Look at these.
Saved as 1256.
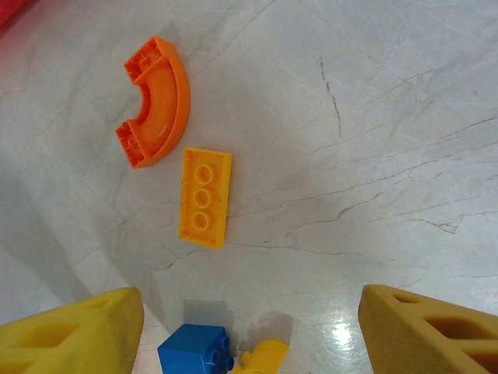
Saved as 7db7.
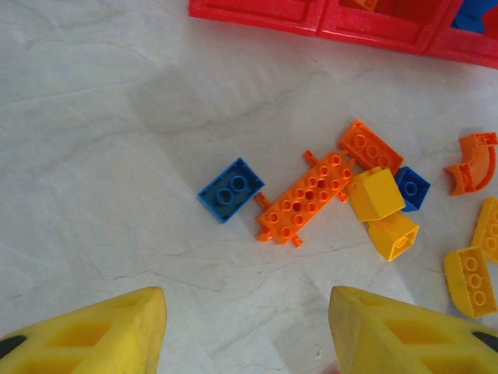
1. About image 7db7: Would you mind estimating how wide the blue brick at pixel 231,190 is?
Roughly 0.032 metres.
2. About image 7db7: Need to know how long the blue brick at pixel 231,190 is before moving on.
Best guess, 0.049 metres.
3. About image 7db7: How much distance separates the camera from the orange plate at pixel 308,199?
0.274 metres or so.
